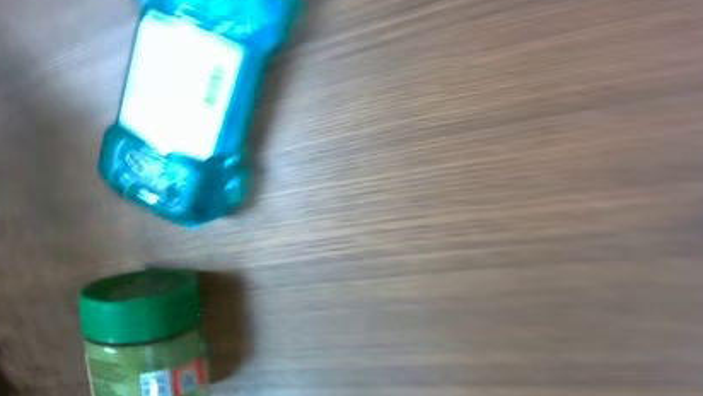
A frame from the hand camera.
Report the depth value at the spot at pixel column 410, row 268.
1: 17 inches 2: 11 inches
2
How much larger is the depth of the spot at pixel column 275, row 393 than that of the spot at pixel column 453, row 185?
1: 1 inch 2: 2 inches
2
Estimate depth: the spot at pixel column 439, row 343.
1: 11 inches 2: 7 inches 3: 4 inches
1
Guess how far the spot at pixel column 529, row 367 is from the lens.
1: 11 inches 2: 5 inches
1
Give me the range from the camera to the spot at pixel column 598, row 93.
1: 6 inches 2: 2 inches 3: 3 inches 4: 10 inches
4
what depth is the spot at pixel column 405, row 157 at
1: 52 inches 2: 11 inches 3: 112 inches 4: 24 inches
2
